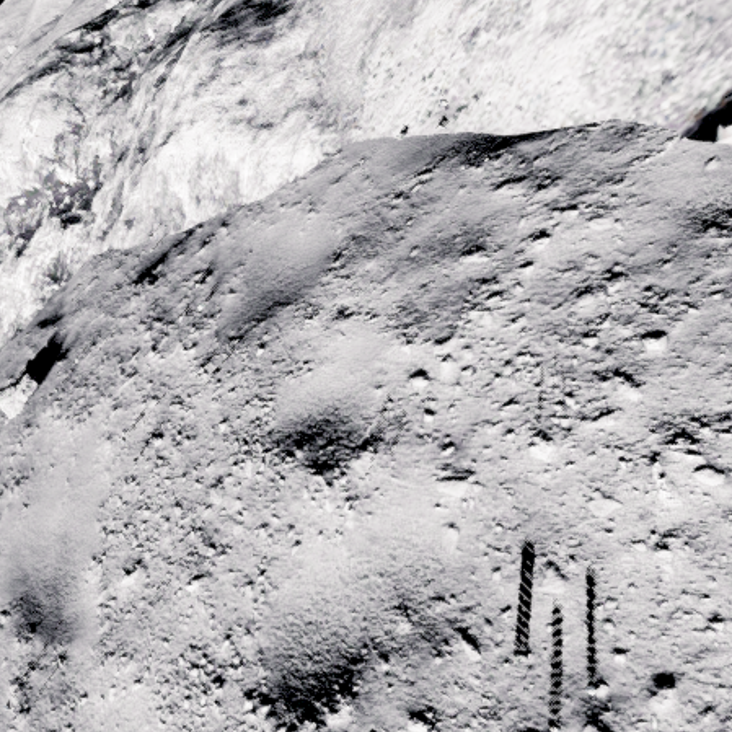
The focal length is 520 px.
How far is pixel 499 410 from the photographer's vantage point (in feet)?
7.27

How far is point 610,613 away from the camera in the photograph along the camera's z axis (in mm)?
1723

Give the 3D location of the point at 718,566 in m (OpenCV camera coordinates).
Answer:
(1.02, 0.59, 1.64)

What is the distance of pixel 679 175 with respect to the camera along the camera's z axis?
2277 millimetres

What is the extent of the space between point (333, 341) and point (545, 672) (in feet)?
5.90

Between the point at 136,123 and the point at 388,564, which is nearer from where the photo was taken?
the point at 388,564

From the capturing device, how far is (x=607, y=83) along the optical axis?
2.63 meters

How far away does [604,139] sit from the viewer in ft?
8.46

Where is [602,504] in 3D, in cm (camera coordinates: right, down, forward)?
(79, 47, 187)

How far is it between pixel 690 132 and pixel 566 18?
3.32ft

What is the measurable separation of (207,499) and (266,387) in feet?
2.38

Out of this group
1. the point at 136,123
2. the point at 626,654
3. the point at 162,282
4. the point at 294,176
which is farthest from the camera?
the point at 136,123

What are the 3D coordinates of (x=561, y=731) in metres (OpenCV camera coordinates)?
(0.58, 1.11, 1.66)

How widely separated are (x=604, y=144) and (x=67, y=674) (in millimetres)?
4039

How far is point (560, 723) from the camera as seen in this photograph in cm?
167

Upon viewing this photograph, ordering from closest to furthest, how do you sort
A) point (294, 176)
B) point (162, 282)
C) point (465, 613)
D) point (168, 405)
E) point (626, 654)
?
point (626, 654)
point (465, 613)
point (168, 405)
point (294, 176)
point (162, 282)

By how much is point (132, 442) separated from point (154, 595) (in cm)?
117

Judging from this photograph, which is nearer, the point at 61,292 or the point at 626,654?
the point at 626,654

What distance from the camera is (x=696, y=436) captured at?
181cm

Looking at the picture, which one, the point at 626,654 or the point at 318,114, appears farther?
the point at 318,114

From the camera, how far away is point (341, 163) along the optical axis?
12.4 ft

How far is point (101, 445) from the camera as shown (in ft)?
12.4

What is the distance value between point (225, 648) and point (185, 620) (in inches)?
13.3
